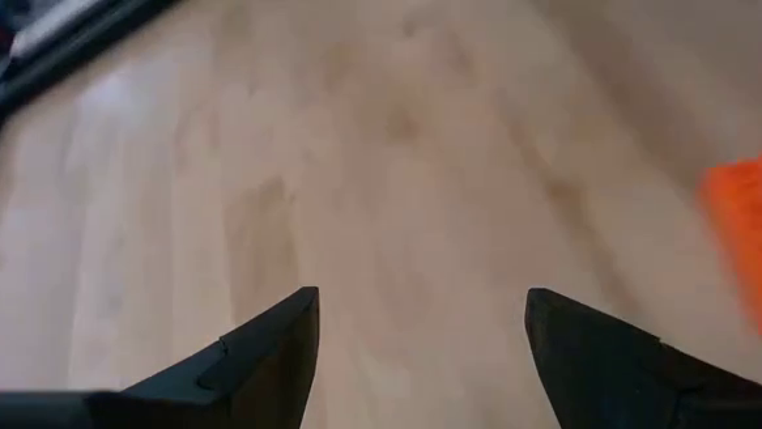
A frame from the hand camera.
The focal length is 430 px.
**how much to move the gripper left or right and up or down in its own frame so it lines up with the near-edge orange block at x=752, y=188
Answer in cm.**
Right 12.4 cm, up 2.0 cm

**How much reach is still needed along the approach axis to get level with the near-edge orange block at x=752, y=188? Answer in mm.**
54 mm

